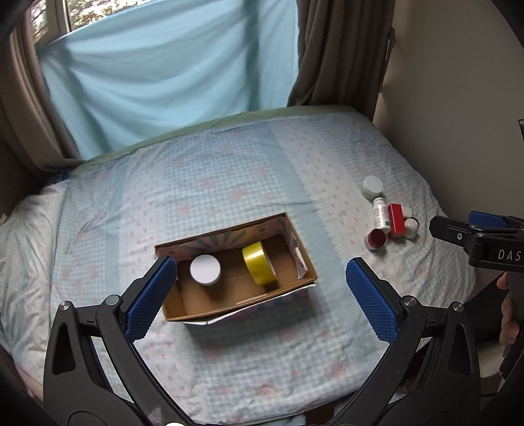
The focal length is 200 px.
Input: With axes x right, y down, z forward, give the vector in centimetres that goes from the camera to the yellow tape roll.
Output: (-0.5, 13.4, 38.9)
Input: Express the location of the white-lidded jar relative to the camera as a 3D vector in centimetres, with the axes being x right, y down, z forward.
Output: (-12.5, 15.5, 41.9)
